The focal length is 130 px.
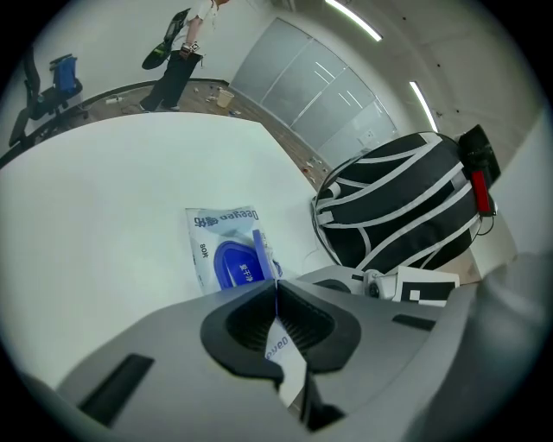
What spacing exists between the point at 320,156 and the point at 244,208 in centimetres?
396.6

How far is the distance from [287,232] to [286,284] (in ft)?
0.541

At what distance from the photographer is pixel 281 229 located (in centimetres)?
25.2

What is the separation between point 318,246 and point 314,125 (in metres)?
3.933

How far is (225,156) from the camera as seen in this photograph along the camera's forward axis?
0.814ft

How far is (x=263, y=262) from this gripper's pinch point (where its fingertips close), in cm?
3.3

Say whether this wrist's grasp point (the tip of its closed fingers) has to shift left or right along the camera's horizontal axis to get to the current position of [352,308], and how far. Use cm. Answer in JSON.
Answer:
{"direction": "right", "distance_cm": 3.2}

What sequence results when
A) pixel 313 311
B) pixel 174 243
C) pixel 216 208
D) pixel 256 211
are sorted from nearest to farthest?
pixel 313 311 < pixel 174 243 < pixel 216 208 < pixel 256 211

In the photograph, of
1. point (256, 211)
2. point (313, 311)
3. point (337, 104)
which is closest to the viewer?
point (313, 311)

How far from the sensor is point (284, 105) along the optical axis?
2833mm

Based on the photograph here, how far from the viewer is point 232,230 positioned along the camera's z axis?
0.519ft

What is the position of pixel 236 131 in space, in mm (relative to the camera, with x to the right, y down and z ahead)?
(-111, -250, 318)

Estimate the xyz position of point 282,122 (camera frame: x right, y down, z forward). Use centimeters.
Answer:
(17.3, -273.9, 312.7)

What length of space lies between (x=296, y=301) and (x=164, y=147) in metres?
0.292

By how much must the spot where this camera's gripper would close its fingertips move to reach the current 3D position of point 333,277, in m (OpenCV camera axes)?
(0.065, 0.019, 0.039)

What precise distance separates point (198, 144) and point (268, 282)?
10.98 inches

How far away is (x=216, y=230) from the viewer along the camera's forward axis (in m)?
0.145

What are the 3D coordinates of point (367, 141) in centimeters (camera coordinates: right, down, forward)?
(261.7, -226.2, 292.7)

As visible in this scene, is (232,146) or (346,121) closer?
(232,146)

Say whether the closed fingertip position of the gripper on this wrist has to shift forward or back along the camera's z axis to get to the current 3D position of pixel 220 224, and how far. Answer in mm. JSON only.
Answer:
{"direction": "forward", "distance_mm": 42}

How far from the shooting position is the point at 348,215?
263mm

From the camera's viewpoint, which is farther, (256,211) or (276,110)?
(276,110)

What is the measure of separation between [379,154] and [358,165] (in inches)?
2.16

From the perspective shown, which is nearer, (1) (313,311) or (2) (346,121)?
(1) (313,311)

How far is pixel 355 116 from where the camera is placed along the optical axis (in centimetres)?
263.8

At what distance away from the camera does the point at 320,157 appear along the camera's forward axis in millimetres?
3443

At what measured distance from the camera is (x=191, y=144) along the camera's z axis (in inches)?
8.17
